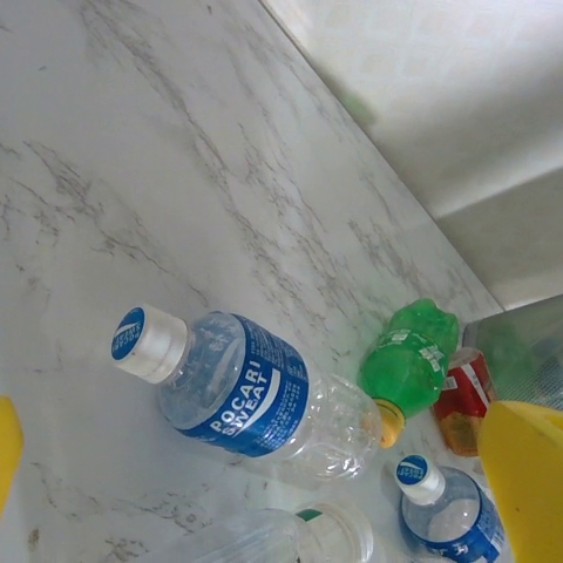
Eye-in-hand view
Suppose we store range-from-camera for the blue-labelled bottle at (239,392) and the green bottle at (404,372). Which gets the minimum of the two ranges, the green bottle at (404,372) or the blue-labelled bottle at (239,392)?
the blue-labelled bottle
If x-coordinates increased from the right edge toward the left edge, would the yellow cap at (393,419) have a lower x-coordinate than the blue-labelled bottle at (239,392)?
yes
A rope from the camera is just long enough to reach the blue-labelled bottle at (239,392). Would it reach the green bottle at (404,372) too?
no
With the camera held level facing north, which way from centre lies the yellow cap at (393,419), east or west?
east
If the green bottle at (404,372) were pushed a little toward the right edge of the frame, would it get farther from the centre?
yes
